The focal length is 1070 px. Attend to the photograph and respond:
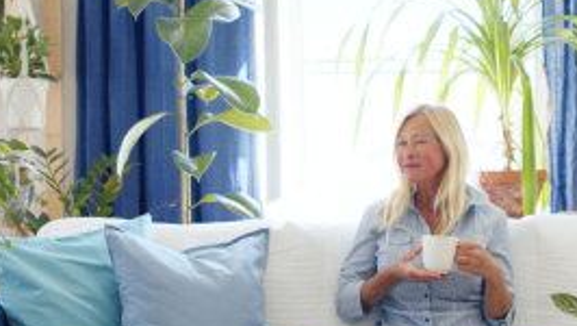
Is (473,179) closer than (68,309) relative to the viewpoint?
No

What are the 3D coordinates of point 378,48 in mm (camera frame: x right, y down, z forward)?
(303, -383, 3580)

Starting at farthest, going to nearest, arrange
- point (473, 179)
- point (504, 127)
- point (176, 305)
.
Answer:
point (473, 179) → point (504, 127) → point (176, 305)

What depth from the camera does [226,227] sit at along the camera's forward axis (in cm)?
275

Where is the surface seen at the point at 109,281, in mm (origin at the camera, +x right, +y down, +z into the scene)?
(-414, 276, 2546)

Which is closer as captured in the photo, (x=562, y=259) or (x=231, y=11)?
(x=562, y=259)

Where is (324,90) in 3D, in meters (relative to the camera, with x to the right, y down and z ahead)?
(0.13, -0.27, 3.95)

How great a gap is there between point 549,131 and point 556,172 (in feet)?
0.47

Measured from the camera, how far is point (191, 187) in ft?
12.2

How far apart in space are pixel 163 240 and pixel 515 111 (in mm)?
1584

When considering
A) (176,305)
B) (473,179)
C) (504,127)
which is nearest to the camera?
(176,305)

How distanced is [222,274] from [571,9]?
1660 millimetres

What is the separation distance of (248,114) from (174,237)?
2.08 feet

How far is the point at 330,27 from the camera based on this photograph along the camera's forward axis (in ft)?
12.9

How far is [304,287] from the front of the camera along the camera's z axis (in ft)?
8.69

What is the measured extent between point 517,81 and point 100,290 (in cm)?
167

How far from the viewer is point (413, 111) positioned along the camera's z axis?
8.85 ft

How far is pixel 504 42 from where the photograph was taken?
3.13 meters

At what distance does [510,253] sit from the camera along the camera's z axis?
2.61 m

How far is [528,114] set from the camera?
10.0 feet

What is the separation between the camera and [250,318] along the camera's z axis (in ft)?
8.19

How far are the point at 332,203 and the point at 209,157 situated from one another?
2.67ft
